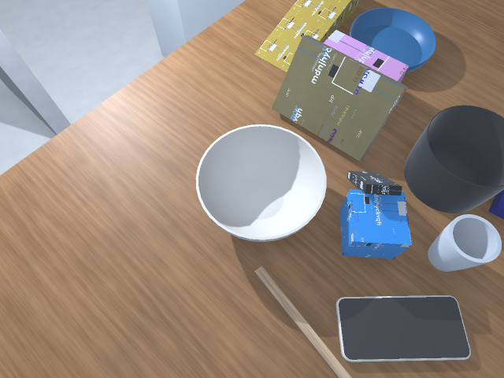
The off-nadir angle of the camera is 27°.
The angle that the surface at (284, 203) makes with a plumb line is 80°.
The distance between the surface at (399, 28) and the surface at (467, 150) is 259mm.
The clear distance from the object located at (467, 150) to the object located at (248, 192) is 125mm.
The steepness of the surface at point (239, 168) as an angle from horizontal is 40°.
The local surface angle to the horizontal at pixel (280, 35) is 14°.
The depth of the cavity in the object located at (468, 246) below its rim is 67mm.
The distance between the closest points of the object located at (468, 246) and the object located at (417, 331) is 29mm.
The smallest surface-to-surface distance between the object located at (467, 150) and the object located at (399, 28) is 120mm.
